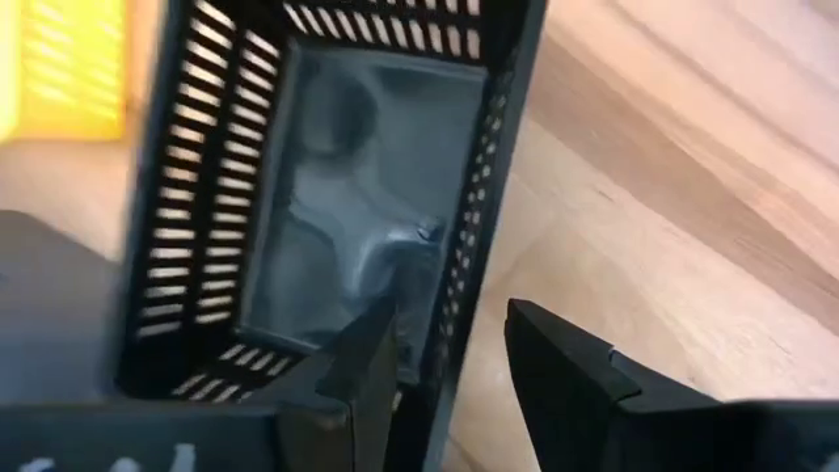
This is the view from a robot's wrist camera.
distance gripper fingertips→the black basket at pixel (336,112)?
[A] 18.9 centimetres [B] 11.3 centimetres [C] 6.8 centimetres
B
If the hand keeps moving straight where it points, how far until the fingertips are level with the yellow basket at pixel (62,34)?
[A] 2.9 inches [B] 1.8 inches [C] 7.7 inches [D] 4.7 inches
D
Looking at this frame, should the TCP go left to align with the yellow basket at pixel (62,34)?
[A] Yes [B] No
A
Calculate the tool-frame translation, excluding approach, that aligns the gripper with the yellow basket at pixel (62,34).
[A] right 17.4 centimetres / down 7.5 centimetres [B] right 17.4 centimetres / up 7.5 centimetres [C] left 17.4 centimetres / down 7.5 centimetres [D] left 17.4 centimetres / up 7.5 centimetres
D
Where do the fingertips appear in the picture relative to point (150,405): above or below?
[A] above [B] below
A
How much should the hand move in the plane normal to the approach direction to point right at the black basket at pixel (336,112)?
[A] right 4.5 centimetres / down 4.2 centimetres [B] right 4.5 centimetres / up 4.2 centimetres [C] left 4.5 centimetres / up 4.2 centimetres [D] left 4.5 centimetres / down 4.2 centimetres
C
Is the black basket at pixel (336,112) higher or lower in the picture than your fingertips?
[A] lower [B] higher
B
